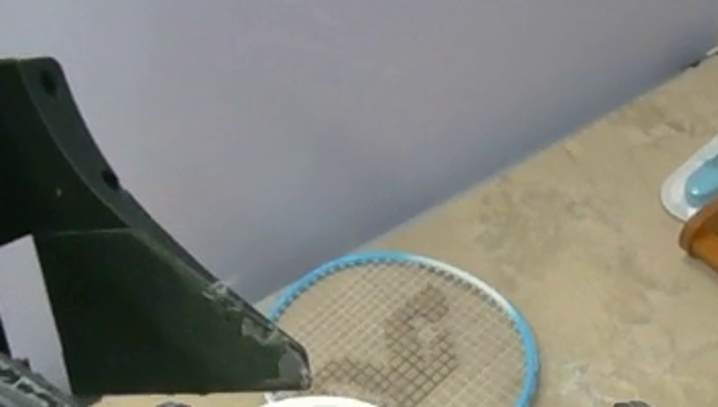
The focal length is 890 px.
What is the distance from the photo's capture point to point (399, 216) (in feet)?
2.78

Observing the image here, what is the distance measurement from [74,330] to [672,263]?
542 millimetres

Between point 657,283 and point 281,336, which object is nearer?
point 281,336

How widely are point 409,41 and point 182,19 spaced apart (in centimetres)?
18.9

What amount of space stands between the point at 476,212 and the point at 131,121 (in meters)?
0.30

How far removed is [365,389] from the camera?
2.213ft

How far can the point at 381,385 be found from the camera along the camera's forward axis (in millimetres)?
673

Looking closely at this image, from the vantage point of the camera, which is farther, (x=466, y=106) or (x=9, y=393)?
(x=466, y=106)

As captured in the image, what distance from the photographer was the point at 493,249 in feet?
2.45

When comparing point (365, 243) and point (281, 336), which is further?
point (365, 243)

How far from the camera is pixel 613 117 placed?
82.8 cm

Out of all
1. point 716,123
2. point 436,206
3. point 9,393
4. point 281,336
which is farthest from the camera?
point 436,206

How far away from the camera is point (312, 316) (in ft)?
2.44

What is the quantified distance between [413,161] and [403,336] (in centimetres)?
18.2

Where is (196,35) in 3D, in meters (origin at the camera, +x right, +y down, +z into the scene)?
(-0.115, -0.117, 0.660)

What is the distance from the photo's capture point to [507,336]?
2.221 ft

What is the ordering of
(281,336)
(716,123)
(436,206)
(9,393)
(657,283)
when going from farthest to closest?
(436,206)
(716,123)
(657,283)
(281,336)
(9,393)

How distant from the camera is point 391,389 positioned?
66.8 cm

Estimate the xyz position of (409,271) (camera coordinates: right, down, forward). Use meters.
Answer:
(0.044, 0.059, 0.751)

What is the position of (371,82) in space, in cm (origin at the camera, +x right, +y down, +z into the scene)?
(1.1, -9.7, 74.8)

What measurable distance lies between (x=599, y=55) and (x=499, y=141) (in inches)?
4.81

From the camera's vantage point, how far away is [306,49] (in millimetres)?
705

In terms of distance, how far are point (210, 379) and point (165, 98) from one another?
452 mm
